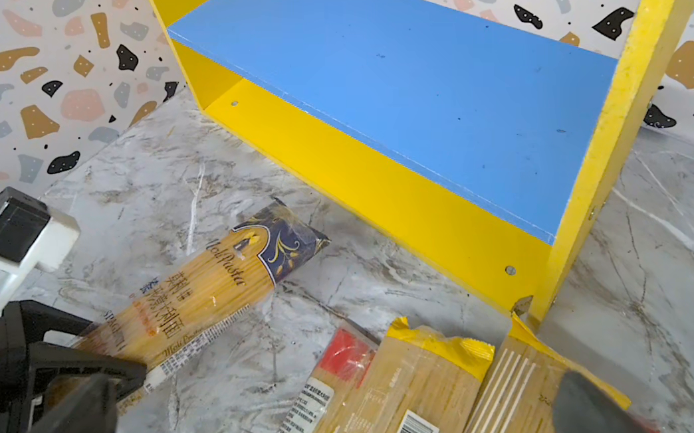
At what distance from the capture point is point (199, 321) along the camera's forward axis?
347 millimetres

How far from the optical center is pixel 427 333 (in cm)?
39.0

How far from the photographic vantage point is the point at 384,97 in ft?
1.355

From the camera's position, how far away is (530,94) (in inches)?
15.39

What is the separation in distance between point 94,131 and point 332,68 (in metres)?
0.453

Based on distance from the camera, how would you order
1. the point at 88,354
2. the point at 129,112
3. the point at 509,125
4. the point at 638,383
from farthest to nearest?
the point at 129,112
the point at 638,383
the point at 509,125
the point at 88,354

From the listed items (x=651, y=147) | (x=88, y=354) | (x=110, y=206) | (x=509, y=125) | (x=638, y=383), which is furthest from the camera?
(x=110, y=206)

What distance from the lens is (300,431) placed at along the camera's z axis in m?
0.387

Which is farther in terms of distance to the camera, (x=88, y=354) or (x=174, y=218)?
(x=174, y=218)

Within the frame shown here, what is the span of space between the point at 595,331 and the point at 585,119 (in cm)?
17.9

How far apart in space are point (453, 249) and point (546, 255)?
0.088 meters

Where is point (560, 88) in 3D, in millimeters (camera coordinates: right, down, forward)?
(189, -108, 390)

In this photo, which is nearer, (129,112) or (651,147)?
(651,147)

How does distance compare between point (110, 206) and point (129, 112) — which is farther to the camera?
point (129, 112)

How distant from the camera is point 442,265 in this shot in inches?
18.34

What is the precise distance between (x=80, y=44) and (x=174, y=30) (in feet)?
0.619

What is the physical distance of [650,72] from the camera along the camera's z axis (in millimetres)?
210

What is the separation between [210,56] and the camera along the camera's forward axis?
49.7cm

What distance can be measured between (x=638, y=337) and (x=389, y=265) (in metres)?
0.225

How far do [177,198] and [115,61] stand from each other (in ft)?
0.862

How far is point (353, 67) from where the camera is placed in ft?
1.453

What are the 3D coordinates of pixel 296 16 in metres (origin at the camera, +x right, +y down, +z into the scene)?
(-0.062, -0.225, 0.508)

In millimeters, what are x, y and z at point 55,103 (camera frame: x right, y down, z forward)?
(-424, -154, 624)
